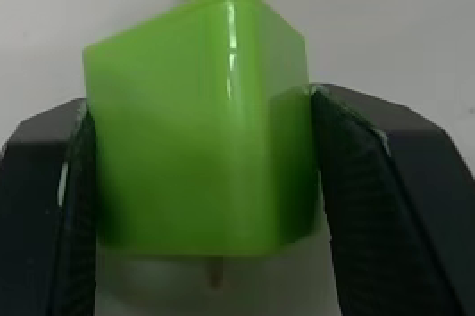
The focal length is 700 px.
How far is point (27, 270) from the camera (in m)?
0.063
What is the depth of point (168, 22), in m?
0.088
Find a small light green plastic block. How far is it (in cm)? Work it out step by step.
Pixel: (199, 90)
Edges: (189, 1), (212, 256)
Span in the image = √((212 − 189)² + (256 − 1)²) = 256 px
Actual span ≈ 3.0 cm
Distance from the camera = focal length × actual span ÷ span in the image = 700 × 3.0 ÷ 256 = 8.2 cm
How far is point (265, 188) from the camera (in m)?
0.078
